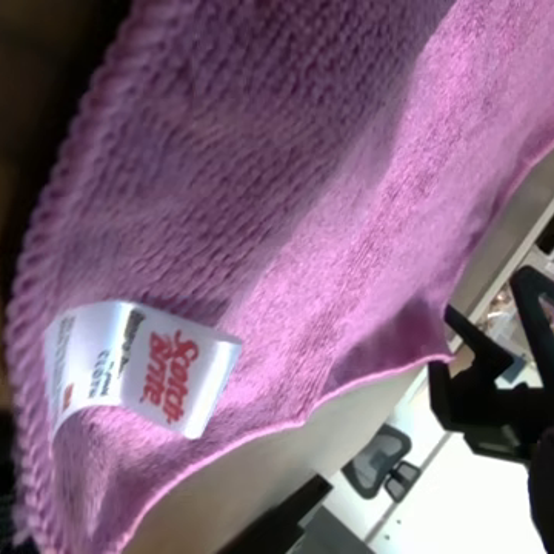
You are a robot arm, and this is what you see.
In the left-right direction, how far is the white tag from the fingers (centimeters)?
left: 2.6

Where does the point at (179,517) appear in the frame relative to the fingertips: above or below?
Below.

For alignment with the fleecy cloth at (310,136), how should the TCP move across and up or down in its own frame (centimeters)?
right: 0.3, up: 5.7

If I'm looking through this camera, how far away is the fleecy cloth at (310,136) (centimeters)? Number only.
8.3

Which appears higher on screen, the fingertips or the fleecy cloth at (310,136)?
The fleecy cloth at (310,136).

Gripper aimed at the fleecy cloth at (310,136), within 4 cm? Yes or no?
No.

